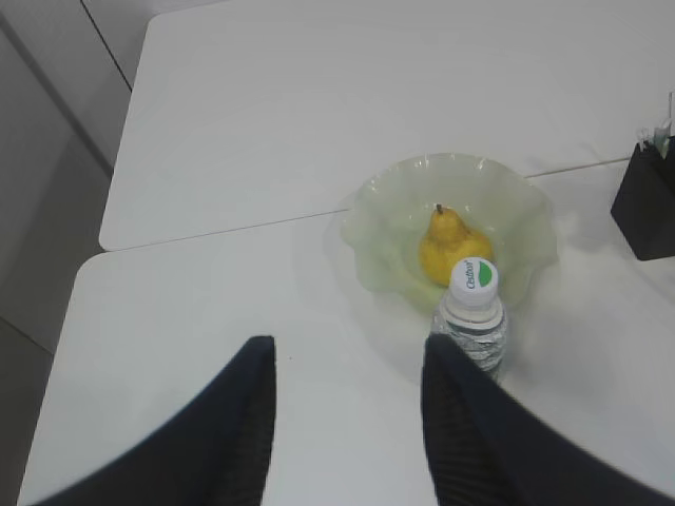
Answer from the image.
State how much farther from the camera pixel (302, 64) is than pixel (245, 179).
Seen from the camera, pixel (302, 64) lies further off than pixel (245, 179) by about 15.6 cm.
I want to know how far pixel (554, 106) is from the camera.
The estimated depth of pixel (554, 106) from the camera is 71.3 cm.
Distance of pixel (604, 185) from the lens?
The camera sees pixel (604, 185) at a depth of 61.5 cm.
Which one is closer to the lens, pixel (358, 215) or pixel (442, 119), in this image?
Measured from the camera, the closer of pixel (358, 215) and pixel (442, 119) is pixel (358, 215).
